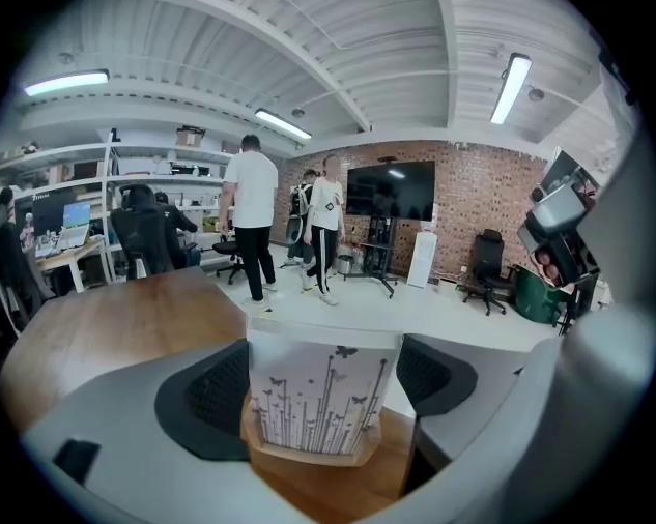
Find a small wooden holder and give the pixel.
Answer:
(308, 454)

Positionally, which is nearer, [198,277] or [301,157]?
[198,277]

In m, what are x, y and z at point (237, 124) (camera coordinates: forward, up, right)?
(2.182, 2.695, -1.754)

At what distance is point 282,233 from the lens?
432.0 centimetres

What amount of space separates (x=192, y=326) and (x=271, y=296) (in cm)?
158.1

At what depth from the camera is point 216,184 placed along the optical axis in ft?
6.863

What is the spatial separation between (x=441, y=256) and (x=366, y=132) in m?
2.783

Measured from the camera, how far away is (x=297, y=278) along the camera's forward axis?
7.631ft

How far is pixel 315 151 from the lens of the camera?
10.687 ft

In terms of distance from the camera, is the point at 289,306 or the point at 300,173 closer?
the point at 289,306

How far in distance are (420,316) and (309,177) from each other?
2.427 meters

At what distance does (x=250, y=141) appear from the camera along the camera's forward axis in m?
1.093

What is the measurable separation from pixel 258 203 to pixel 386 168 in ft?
5.481

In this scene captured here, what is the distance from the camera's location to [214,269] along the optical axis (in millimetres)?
2142

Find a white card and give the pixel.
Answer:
[319,396]

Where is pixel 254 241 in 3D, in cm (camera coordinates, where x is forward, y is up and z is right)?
(132.6, 18.2, -66.4)

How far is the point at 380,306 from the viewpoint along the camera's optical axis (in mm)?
1743

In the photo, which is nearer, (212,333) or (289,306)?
(212,333)

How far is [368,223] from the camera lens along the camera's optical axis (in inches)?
106.30
